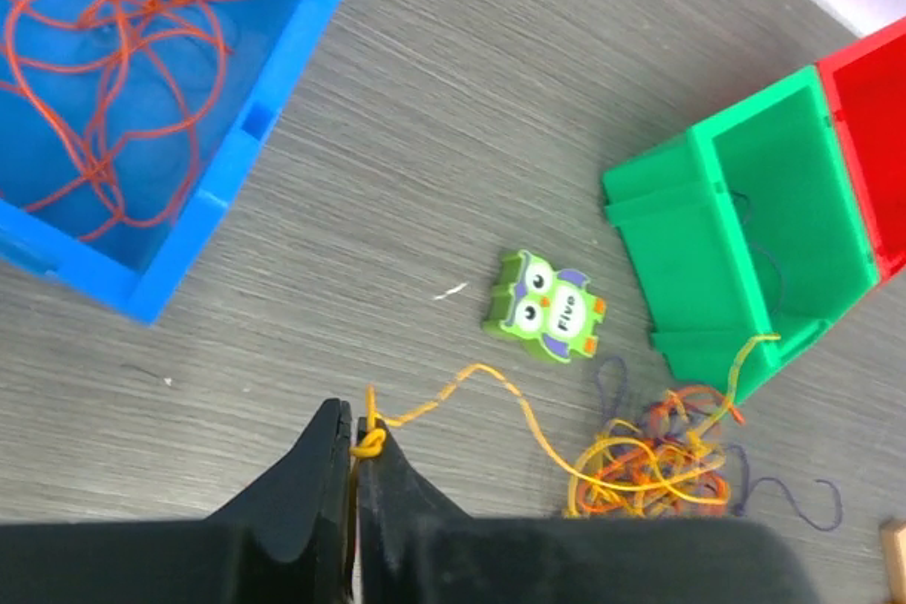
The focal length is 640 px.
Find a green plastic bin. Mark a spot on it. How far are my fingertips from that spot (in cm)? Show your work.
Where the fingertips would meet: at (351, 429), depth ≈ 14.9 cm
Green plastic bin: at (713, 266), depth ≈ 36.1 cm
Forward = object depth − fingertip depth = 36.1 − 14.9 = 21.2 cm
Right of the fingertips ≈ 20.0 cm
Down from the fingertips ≈ -6.6 cm
Distance = √(forward² + right² + down²) = √(21.2² + 20.0² + (-6.6)²) = 29.9 cm
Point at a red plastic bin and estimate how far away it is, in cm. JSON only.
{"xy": [875, 77], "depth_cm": 44.5}
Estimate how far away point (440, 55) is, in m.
0.361
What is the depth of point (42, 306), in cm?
27.4
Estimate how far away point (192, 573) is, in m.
0.033
